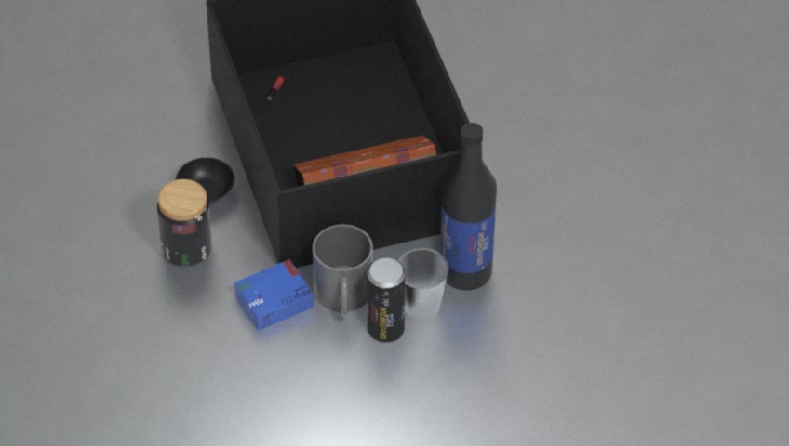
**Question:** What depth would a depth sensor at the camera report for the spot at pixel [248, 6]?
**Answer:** 12.5 feet.

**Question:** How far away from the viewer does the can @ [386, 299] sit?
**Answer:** 11.5 feet.

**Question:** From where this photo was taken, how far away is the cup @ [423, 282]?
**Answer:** 11.9 feet.

